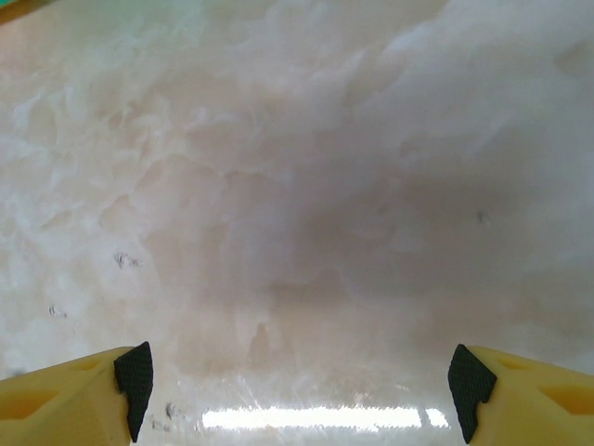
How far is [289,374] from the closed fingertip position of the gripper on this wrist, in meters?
0.058

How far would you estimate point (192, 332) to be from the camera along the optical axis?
0.160 metres

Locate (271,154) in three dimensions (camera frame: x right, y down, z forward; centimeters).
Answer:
(-1.0, -2.9, 14.9)

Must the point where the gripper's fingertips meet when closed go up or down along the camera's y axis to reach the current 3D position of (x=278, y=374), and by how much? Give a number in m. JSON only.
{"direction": "down", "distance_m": 0.024}

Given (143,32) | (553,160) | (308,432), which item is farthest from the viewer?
(143,32)

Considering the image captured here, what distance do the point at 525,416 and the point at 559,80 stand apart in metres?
0.107

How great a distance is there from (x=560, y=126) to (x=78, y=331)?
0.222 meters

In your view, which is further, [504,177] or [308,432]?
[308,432]

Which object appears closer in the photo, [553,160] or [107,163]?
[553,160]

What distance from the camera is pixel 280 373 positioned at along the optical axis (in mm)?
147

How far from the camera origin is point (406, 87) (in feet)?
0.435

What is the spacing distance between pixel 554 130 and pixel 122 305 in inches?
7.43

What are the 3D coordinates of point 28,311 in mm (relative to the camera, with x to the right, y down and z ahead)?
(-143, 45, 192)

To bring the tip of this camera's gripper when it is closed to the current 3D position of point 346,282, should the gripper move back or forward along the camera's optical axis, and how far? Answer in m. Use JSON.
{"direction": "forward", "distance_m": 0.046}

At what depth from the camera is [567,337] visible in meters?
0.116

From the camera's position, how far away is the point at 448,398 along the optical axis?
127 mm

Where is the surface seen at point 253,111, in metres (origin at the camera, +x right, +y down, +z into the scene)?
(-0.018, -0.048, 0.152)

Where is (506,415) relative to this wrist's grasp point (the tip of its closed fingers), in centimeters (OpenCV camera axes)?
(4.0, 0.2, -2.3)

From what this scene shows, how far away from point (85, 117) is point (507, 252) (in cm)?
19.6

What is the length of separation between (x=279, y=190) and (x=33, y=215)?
139 mm

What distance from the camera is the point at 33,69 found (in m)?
0.192

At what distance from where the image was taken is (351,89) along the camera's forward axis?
0.139 meters

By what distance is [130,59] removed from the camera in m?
0.172

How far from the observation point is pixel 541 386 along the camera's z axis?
0.229ft

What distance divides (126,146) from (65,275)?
7.4 centimetres

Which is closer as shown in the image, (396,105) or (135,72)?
(396,105)

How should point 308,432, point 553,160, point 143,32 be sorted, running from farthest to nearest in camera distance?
point 143,32 → point 308,432 → point 553,160
